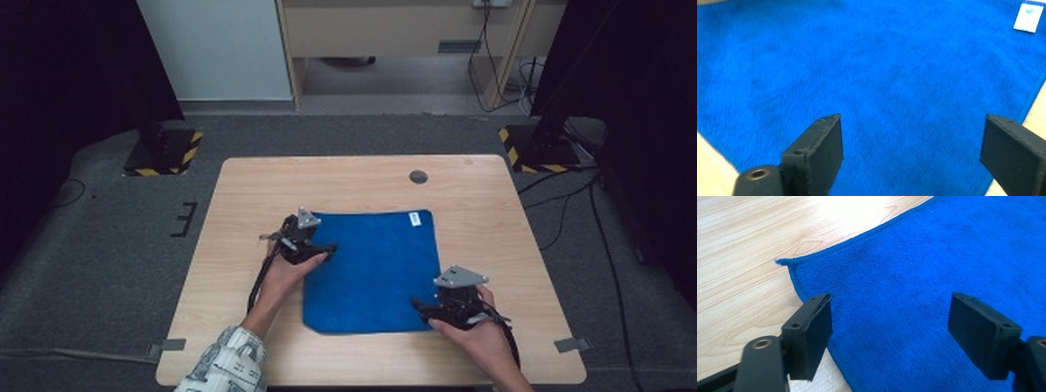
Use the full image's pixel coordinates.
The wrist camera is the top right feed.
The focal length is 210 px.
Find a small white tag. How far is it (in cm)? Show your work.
Pixel: (1029, 16)
Edge pixels: (1018, 14), (1038, 20)
Apparent size = √((1038 − 1018)² + (20 − 14)²) = 21 px
Actual size ≈ 2.1 cm
Depth = focal length × actual size / apparent size = 210 × 2.1 / 21 = 21.0 cm
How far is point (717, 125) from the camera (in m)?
0.151
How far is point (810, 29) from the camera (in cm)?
21.1
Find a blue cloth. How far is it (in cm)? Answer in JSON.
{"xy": [898, 94], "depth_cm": 16.9}
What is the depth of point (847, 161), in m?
0.139
